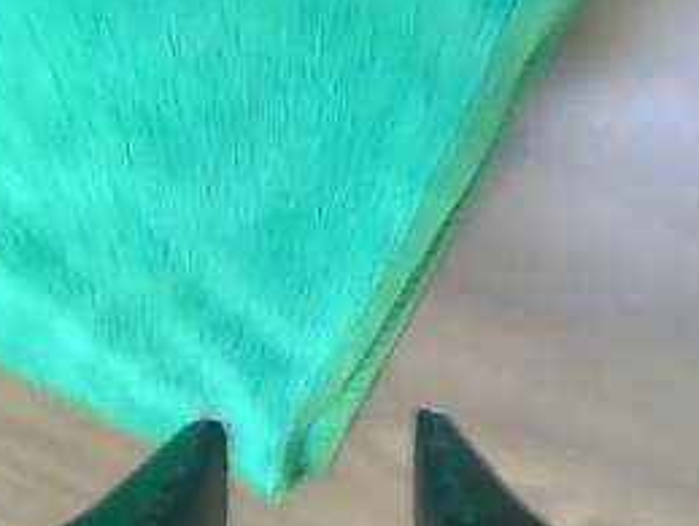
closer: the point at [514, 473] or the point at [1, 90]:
The point at [1, 90]
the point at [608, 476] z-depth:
23.5 cm
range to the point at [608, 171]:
19.5 cm
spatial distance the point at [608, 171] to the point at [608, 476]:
7.6 cm
